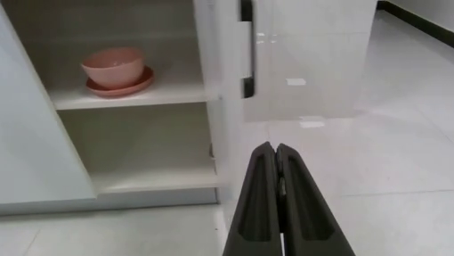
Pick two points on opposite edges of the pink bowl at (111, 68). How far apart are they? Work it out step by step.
Physical span ≈ 12.9 cm
Opposite edges: (86, 71), (143, 65)
Span in the image = √((143 - 86)² + (71 - 65)²) = 57 px
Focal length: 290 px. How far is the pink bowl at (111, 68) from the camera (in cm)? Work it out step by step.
Depth = focal length · physical span / span in the image = 290 · 12.9 / 57 = 65.6 cm
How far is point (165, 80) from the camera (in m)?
0.76
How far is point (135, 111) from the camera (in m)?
1.11
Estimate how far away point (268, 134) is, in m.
1.25
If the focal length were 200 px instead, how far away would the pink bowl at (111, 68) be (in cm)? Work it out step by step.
Depth = focal length · physical span / span in the image = 200 · 12.9 / 57 = 45.3 cm
